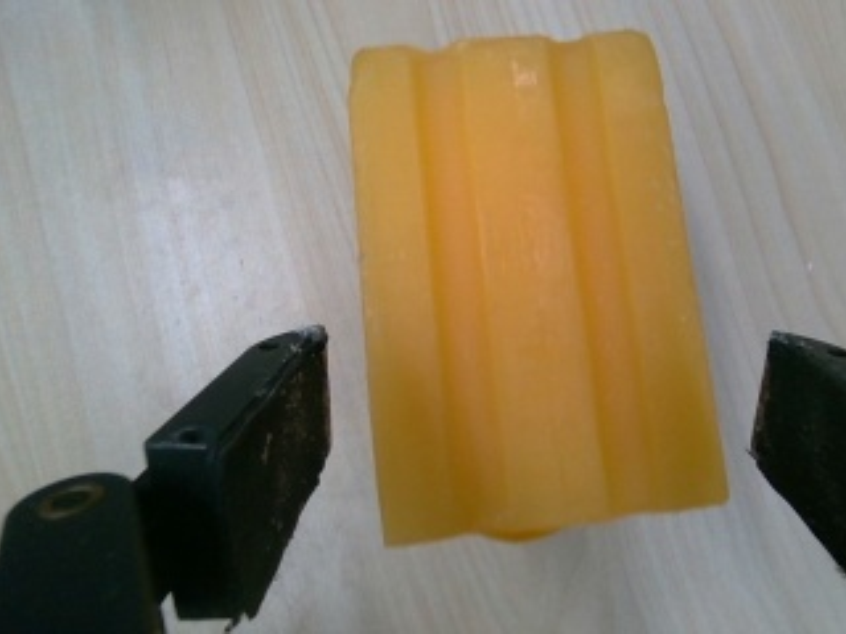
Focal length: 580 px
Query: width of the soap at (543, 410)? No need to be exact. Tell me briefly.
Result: It measures about 7 cm.
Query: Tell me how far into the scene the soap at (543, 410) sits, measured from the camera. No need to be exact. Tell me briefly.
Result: I'd say 12 cm.
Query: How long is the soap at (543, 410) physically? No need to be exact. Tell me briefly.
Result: I'd say 11 cm.
